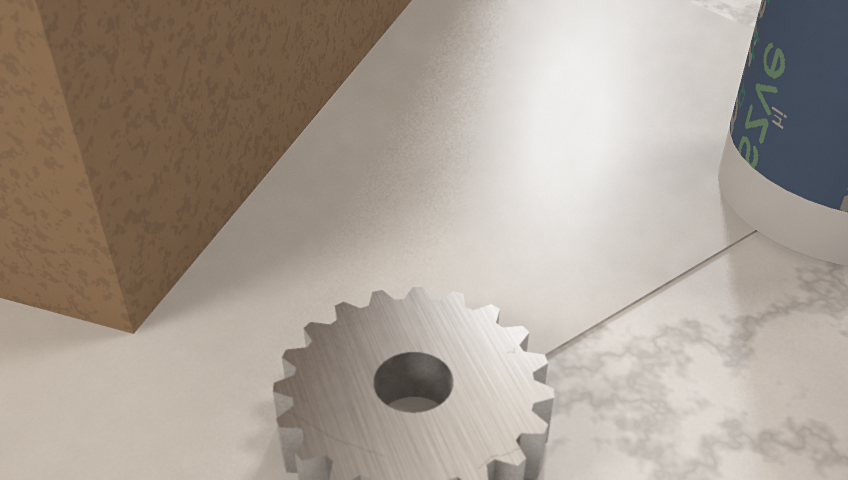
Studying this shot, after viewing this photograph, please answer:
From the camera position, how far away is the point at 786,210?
0.212m

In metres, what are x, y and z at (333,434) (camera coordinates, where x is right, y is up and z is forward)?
(-0.016, -0.034, 0.156)

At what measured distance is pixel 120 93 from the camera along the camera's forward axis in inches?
6.73

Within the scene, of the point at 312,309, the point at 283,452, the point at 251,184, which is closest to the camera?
the point at 283,452

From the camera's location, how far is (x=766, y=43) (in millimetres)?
204

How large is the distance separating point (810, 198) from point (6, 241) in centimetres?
18.0

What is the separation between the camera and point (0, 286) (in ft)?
0.654

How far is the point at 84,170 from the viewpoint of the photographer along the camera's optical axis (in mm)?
166

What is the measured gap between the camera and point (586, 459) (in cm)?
16.9

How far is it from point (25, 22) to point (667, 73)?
20.0cm

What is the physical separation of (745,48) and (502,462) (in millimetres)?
202

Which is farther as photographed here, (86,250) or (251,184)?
(251,184)

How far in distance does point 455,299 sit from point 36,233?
3.46 inches

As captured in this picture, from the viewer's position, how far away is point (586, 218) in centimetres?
22.5

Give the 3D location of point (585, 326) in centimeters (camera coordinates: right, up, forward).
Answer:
(3.6, -1.9, 19.5)

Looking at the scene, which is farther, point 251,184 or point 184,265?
point 251,184

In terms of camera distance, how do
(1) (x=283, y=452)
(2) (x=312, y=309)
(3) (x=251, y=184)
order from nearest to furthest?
(1) (x=283, y=452), (2) (x=312, y=309), (3) (x=251, y=184)

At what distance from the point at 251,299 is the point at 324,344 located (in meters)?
0.036

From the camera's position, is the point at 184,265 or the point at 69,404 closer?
the point at 69,404

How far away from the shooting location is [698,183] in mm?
237

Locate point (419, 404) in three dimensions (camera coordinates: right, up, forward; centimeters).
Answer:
(-0.1, -3.3, 17.8)

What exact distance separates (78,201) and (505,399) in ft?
0.298

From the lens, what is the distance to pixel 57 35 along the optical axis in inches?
5.94
